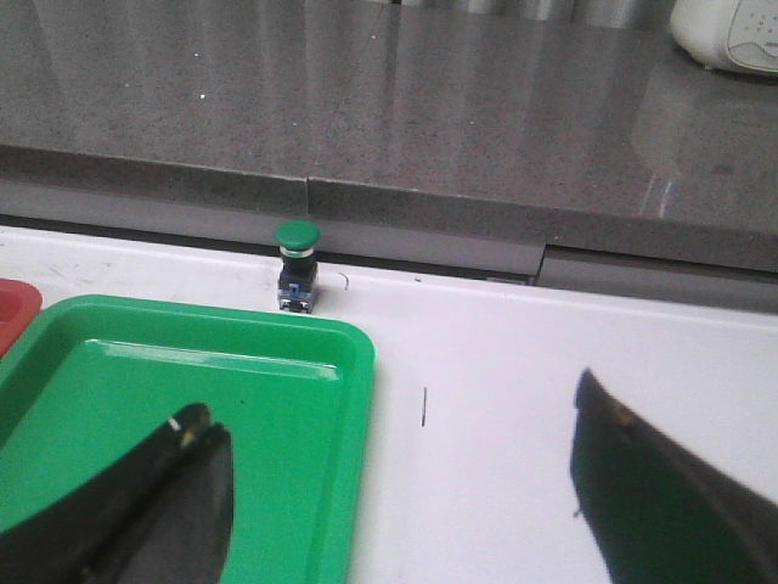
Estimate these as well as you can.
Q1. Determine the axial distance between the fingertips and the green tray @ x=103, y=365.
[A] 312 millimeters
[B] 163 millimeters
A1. [A] 312 millimeters

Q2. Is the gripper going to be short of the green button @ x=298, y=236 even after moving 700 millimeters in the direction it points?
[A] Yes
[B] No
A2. [B] No

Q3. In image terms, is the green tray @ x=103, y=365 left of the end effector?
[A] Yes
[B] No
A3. [A] Yes

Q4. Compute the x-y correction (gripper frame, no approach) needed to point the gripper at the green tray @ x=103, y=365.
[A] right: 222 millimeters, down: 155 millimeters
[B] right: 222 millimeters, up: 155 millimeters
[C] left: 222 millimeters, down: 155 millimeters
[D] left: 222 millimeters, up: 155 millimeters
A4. [C] left: 222 millimeters, down: 155 millimeters

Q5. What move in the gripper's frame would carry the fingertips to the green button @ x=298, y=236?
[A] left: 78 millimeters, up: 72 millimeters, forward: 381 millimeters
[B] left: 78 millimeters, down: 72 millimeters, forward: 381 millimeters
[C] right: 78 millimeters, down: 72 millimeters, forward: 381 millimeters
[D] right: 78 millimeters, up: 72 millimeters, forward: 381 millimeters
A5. [B] left: 78 millimeters, down: 72 millimeters, forward: 381 millimeters

